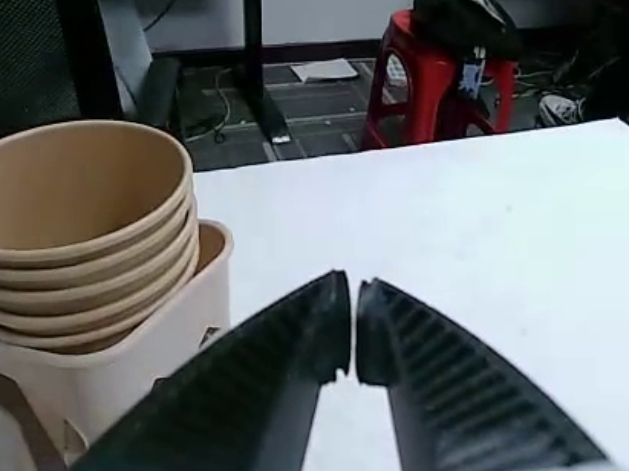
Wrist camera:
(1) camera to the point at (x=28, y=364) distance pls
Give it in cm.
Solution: I'd say 22.0cm.
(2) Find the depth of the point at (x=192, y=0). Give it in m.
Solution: It's about 1.750m away.
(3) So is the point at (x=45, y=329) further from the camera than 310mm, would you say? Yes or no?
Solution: No.
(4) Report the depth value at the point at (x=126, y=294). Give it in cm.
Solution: I'd estimate 21.2cm.
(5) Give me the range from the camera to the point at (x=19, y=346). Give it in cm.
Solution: The depth is 21.7cm.
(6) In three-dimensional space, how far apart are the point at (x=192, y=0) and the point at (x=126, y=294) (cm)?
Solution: Around 167.5cm, point to point.
